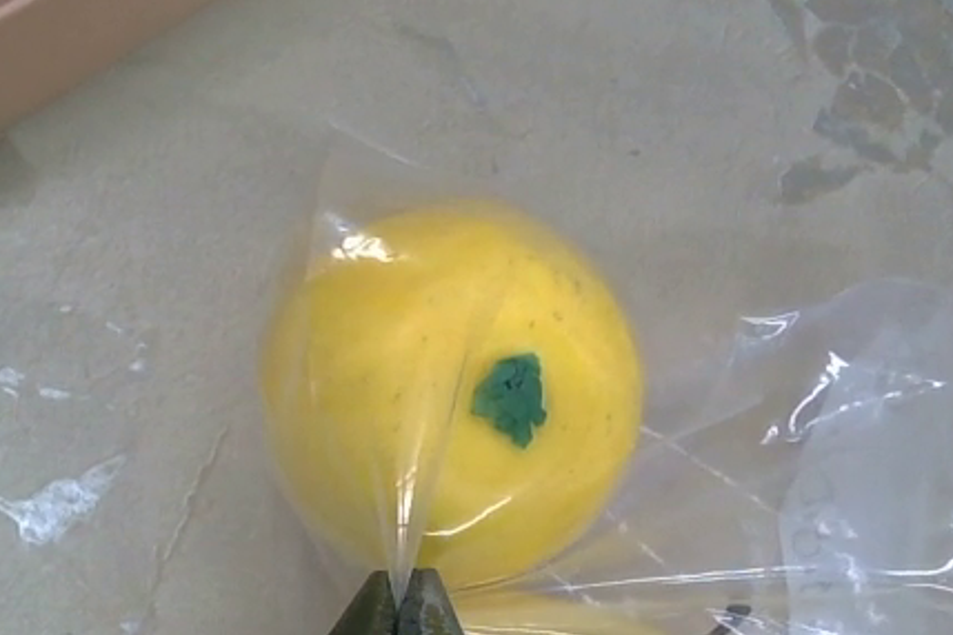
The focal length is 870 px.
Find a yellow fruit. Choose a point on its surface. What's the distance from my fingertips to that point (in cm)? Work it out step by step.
Where the fingertips would meet: pixel (403, 588), depth ≈ 14.8 cm
Yellow fruit: pixel (452, 374), depth ≈ 15.1 cm
Forward = object depth − fingertip depth = 15.1 − 14.8 = 0.3 cm
Right of the fingertips ≈ 0.8 cm
Down from the fingertips ≈ -3.7 cm
Total distance = √(forward² + right² + down²) = √(0.3² + 0.8² + (-3.7)²) = 3.8 cm
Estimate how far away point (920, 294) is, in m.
0.289
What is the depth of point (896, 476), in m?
0.281
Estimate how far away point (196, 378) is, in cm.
22.1
